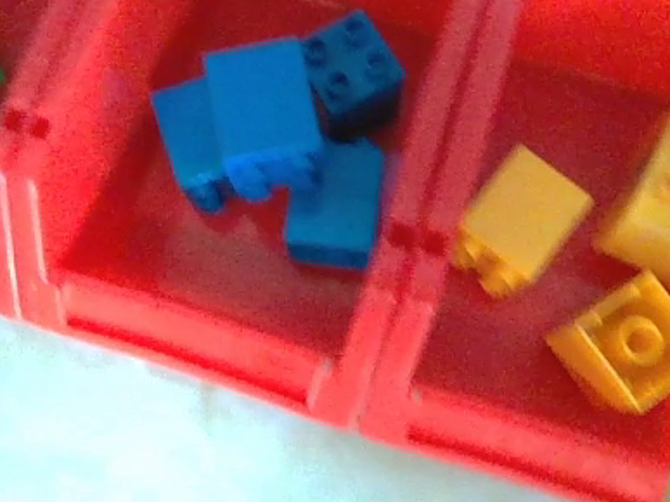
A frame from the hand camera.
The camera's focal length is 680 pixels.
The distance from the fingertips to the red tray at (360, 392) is 12.0 centimetres.
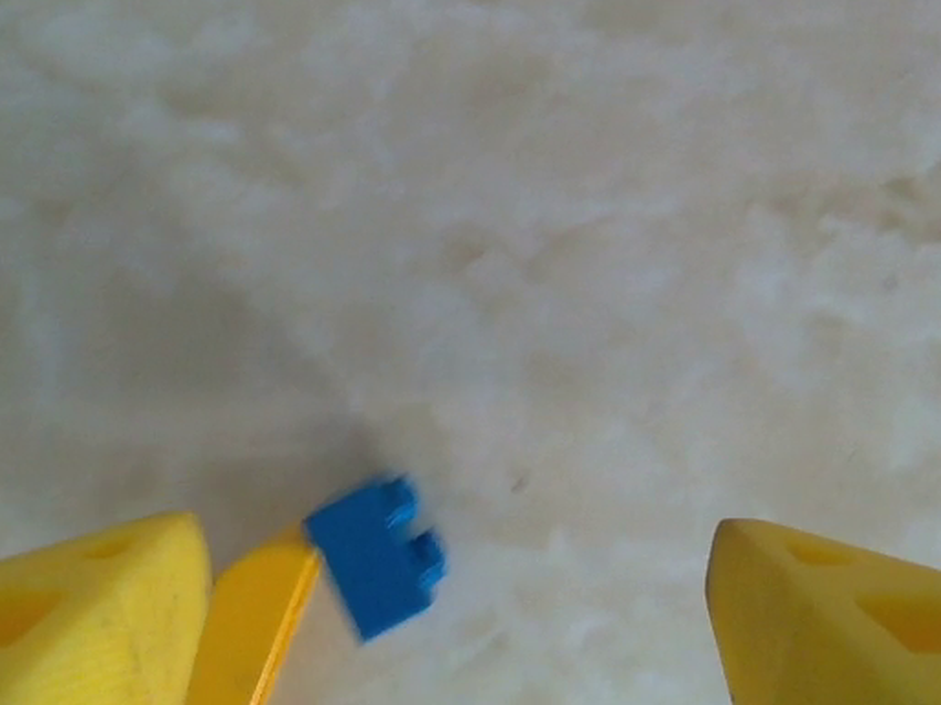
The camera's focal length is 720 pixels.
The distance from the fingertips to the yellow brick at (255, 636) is 9.3 centimetres.
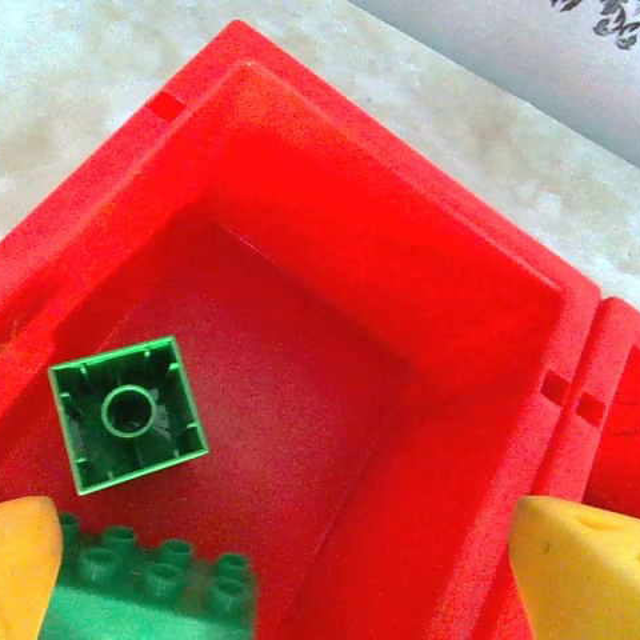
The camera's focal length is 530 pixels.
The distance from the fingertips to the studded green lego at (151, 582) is 4.8 centimetres.
